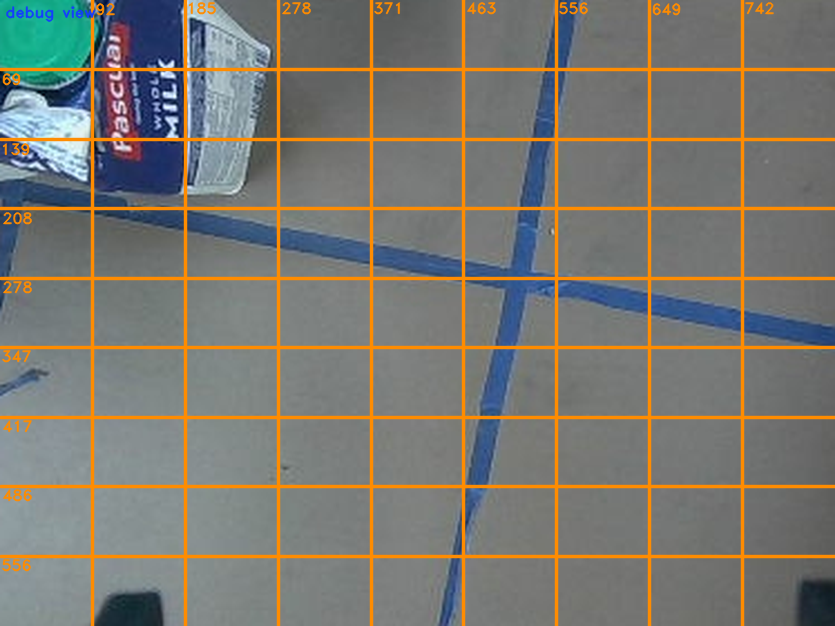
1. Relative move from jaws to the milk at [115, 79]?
For the tool tip to get to the milk at [115, 79], move it 9.9 centimeters left, 8.7 centimeters up and 16.9 centimeters forward.
